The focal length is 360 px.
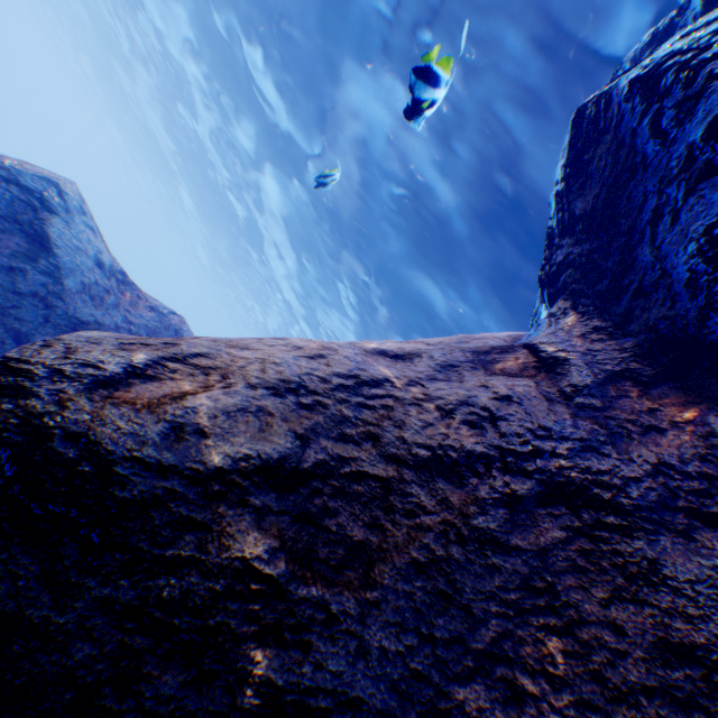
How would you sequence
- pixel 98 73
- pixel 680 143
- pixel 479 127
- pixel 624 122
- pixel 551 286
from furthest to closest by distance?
1. pixel 98 73
2. pixel 479 127
3. pixel 551 286
4. pixel 624 122
5. pixel 680 143

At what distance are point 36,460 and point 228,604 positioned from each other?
2.89 ft

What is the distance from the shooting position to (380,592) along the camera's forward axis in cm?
149

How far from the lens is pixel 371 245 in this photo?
13.4 metres

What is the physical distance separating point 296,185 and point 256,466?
16253 mm

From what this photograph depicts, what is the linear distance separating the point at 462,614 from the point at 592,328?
2.17 meters

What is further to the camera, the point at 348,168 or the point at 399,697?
the point at 348,168

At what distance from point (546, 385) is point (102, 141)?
83.6m

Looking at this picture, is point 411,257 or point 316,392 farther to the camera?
point 411,257

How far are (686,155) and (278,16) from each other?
43.5 ft

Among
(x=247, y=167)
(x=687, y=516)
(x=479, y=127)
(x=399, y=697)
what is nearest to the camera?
(x=399, y=697)

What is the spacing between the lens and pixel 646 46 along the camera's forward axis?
3.28 metres

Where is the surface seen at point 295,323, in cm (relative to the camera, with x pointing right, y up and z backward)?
(-486, 271, -2752)

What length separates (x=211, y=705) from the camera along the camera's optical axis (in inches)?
48.5

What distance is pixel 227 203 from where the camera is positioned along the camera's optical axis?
2475cm

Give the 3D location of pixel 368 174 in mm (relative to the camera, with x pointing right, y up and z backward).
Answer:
(302, 5851, -11383)

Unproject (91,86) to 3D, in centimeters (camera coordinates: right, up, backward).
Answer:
(-3109, 3161, -4172)

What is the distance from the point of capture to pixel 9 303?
4500 mm

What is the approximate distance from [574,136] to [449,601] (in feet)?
11.3

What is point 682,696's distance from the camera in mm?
1339

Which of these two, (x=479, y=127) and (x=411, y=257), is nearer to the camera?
(x=479, y=127)

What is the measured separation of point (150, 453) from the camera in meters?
1.43

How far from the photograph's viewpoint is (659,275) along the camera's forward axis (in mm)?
2271
